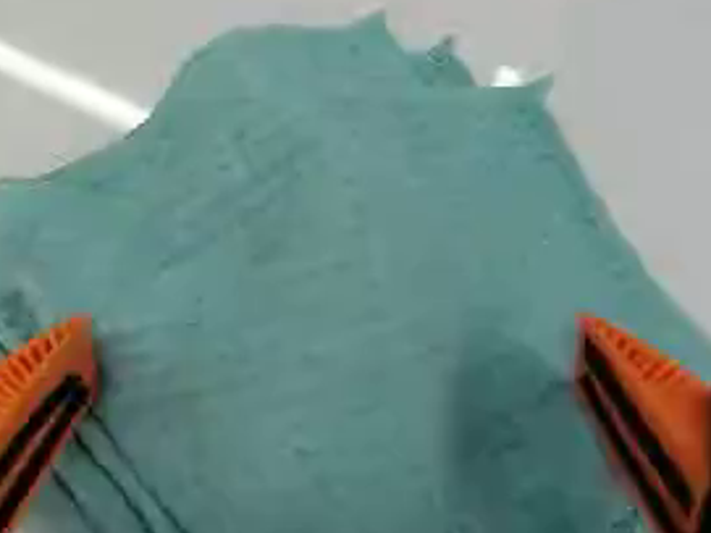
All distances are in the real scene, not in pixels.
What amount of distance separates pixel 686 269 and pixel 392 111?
119 mm

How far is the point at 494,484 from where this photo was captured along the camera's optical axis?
0.162 metres

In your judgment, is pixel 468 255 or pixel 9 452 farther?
pixel 468 255

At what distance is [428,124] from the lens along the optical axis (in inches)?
7.93

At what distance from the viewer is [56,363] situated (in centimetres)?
15.2

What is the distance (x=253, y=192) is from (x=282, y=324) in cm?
4.0

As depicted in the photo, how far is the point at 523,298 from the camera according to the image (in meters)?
0.181

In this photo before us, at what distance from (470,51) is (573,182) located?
0.080 metres

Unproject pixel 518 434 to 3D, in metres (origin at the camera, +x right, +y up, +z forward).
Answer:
(0.041, -0.042, 0.168)

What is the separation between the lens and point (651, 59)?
262mm

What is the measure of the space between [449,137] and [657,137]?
0.099 meters

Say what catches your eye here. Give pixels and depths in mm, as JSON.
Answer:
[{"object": "folded towel", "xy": [358, 303], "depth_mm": 166}]

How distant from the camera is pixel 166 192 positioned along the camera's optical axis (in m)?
0.184

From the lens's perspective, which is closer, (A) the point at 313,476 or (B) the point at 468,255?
(A) the point at 313,476

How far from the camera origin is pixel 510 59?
25.9 cm

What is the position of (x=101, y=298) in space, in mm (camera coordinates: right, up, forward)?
(-70, -8, 171)

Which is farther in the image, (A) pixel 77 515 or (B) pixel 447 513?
(A) pixel 77 515

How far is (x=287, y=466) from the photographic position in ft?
0.494
